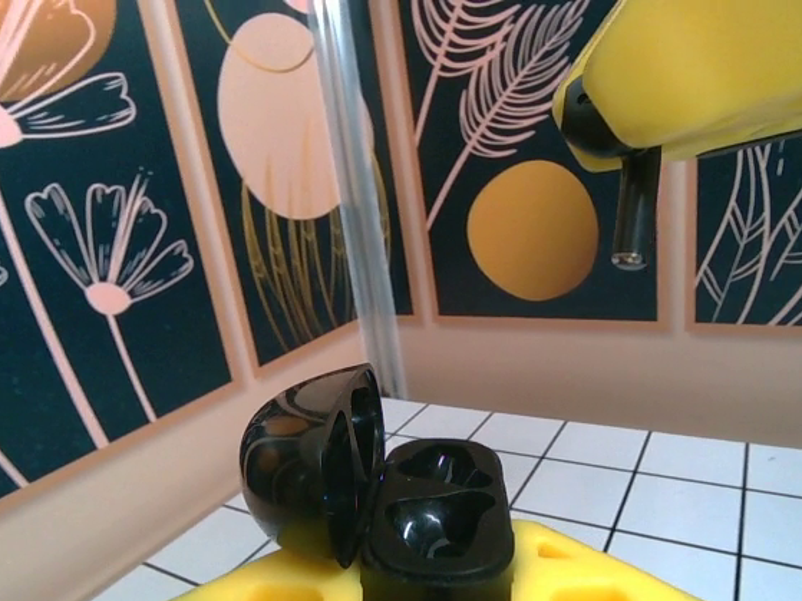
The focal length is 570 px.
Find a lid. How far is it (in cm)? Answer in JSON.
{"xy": [312, 445], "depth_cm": 7.1}
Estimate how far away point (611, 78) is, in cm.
8.2
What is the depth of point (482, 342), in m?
0.823
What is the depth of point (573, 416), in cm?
78.5
